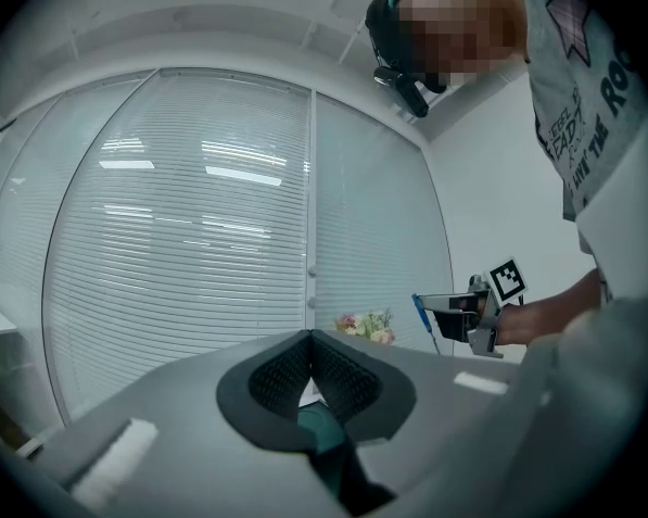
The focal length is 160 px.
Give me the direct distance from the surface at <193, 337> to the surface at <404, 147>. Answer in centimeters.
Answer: 176.1
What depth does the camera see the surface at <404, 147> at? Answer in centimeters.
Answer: 113.8
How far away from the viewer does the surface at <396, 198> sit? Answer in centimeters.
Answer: 90.6
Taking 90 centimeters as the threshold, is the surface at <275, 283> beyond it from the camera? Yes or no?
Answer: no
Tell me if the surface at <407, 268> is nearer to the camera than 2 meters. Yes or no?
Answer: yes
